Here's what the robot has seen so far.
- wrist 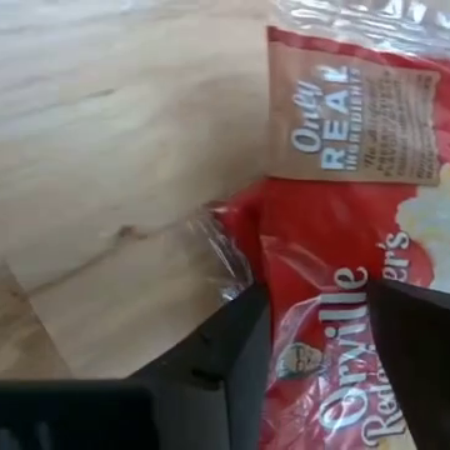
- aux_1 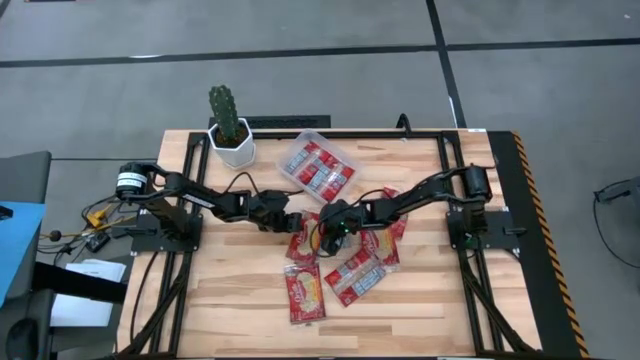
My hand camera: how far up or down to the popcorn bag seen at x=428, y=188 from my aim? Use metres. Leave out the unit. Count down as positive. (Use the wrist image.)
-0.027
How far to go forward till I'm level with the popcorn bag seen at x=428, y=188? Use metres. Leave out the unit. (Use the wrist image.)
0.015
